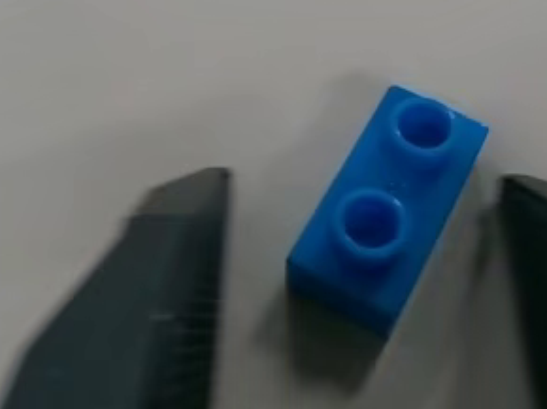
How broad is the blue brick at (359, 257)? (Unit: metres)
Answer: 0.015 metres
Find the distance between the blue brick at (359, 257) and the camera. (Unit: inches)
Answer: 3.5 inches
